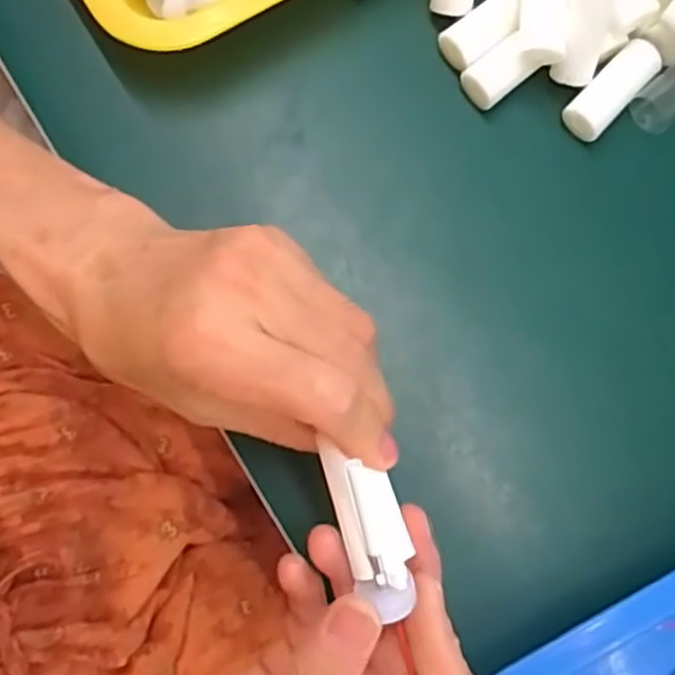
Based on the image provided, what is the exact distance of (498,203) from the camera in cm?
33.6

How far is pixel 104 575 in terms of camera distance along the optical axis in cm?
43.3

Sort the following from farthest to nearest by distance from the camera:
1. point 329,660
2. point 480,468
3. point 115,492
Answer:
1. point 115,492
2. point 480,468
3. point 329,660

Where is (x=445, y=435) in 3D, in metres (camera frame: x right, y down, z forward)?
(0.049, 0.043, 0.318)

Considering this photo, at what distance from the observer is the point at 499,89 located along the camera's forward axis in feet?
1.058

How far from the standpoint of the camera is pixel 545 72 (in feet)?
1.079

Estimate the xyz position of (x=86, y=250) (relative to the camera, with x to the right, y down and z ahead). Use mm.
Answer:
(-89, -31, 262)

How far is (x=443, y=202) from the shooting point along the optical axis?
0.336 m

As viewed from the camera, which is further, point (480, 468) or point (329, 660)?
point (480, 468)

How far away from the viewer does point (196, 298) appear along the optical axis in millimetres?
215

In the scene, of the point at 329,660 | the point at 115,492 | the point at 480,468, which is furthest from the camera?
the point at 115,492

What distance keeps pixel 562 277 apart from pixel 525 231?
28 mm

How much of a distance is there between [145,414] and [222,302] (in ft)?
0.978

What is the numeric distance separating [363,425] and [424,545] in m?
0.056

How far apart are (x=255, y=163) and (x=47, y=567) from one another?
9.12 inches

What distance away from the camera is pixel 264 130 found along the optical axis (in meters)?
0.340

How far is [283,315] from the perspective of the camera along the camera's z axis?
222 mm

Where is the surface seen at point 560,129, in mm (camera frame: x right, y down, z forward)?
(108, -100, 334)

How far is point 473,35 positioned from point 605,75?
0.065 metres

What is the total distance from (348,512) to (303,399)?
0.163 ft

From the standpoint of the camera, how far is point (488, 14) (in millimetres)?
329

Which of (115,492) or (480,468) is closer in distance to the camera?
(480,468)
